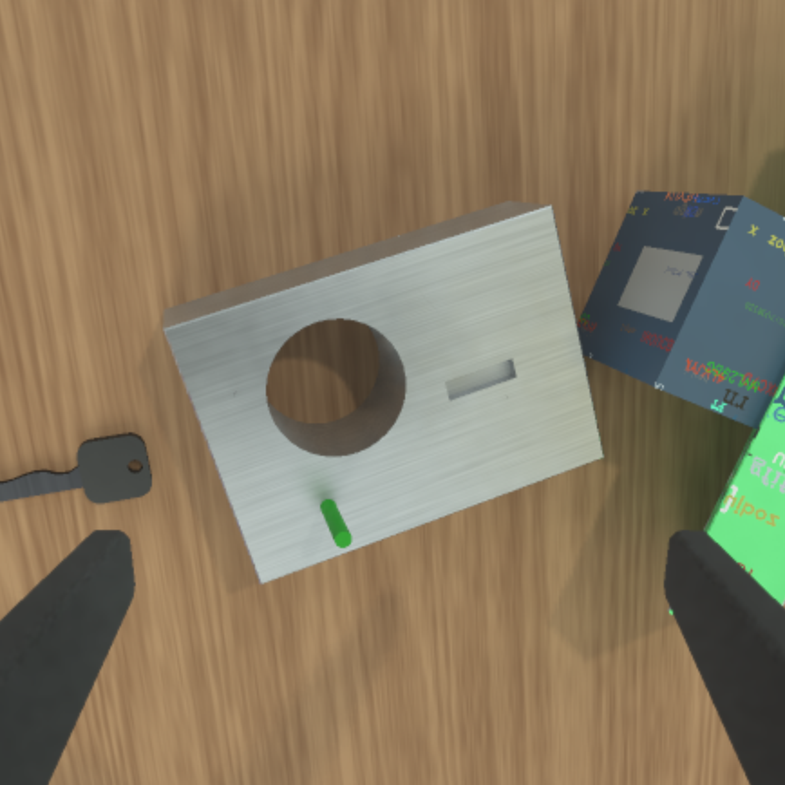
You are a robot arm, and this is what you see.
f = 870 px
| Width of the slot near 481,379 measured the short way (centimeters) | 0.5 cm |
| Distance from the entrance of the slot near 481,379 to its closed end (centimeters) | 0.4 cm |
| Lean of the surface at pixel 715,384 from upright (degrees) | 90° |
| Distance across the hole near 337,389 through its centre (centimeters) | 3.6 cm |
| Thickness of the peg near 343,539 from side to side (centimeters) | 0.4 cm |
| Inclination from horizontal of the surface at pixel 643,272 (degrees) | 90° |
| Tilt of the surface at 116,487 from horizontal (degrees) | 0° |
